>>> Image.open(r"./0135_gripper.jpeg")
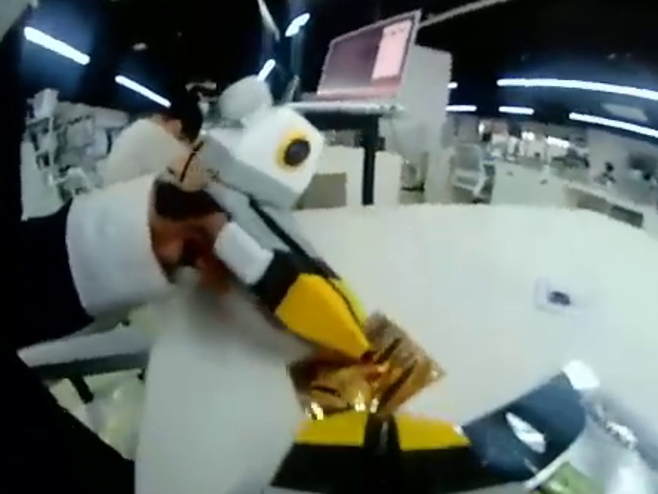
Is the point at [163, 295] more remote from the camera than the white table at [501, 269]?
no
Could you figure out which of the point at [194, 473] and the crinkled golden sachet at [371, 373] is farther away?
Seen from the camera, of the point at [194, 473] and the crinkled golden sachet at [371, 373] the further one is the crinkled golden sachet at [371, 373].
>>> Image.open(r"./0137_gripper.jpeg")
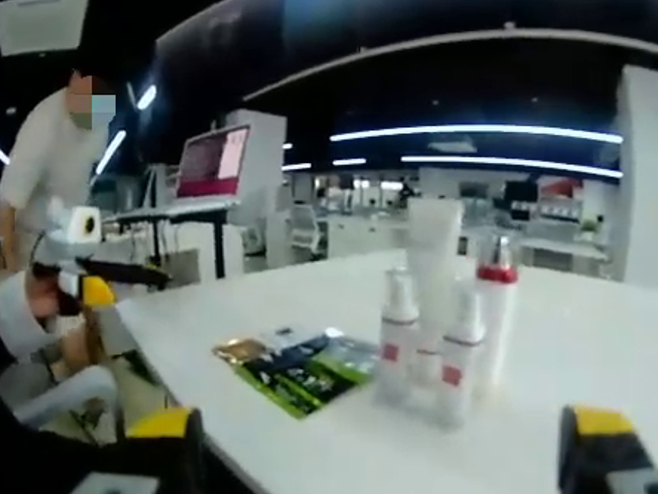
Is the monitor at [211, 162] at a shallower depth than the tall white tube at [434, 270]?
no
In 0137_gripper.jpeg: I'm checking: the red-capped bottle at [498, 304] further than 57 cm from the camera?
no
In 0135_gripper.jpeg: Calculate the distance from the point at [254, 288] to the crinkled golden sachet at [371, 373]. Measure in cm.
A string stretched from the point at [254, 288] to the crinkled golden sachet at [371, 373] would measure 7.6 cm.
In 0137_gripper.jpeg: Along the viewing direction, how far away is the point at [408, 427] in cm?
The distance from the camera to the point at [408, 427] is 22.7 cm.
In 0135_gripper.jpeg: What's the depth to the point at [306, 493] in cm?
In camera coordinates, the point at [306, 493] has a depth of 5.9 cm.
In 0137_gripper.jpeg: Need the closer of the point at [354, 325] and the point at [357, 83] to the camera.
Out of the point at [354, 325] and the point at [357, 83], closest to the camera is the point at [354, 325].
